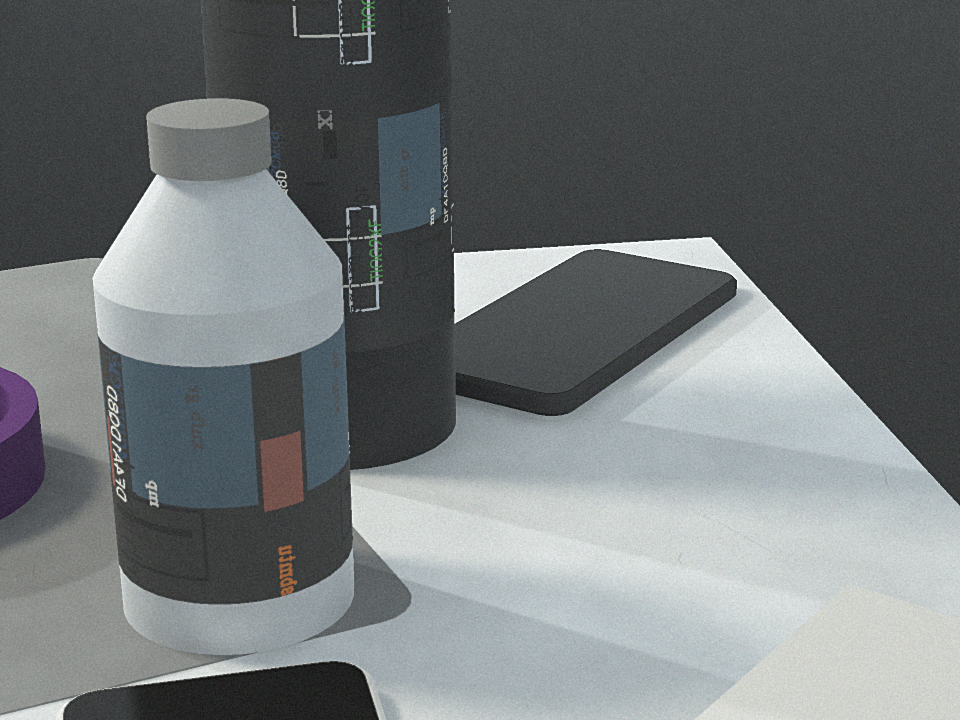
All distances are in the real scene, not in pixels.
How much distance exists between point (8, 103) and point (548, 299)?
3239mm

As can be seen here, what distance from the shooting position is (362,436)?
1.865 feet

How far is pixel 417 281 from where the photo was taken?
56.0 centimetres

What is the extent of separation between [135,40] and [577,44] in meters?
1.046

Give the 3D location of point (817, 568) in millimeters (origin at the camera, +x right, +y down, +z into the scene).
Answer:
(95, 59, 511)

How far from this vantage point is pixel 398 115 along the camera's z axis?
1.758 ft

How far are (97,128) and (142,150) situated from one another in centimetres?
20.0

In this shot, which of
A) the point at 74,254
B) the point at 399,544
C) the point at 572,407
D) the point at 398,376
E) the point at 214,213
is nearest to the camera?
the point at 214,213

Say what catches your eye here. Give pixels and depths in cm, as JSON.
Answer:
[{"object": "phone", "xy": [580, 328], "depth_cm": 66.4}]

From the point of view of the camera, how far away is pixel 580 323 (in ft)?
2.194

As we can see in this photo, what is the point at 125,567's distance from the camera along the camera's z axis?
1.566ft

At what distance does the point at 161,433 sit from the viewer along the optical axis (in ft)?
1.471

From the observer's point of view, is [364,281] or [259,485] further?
[364,281]

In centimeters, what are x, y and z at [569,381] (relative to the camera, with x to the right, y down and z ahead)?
(3.1, 0.7, 61.8)

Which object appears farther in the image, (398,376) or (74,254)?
(74,254)

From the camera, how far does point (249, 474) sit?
45.2cm

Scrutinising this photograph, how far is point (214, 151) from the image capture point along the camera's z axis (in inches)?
17.19

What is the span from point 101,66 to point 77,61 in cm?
8.3
